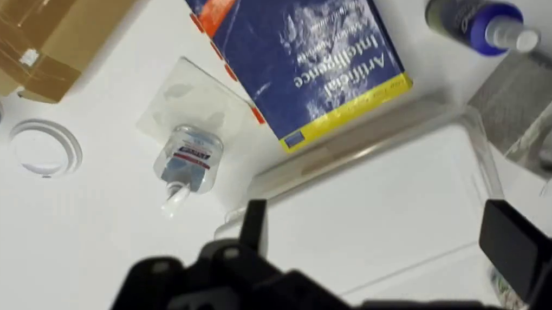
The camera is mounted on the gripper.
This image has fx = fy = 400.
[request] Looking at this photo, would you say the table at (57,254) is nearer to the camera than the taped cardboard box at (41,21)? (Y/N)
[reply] N
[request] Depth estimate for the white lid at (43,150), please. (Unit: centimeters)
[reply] That's 56.9 centimeters.
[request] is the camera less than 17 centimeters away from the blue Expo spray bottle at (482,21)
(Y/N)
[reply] N
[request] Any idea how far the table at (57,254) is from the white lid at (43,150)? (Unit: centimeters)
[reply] ~20.5 centimeters
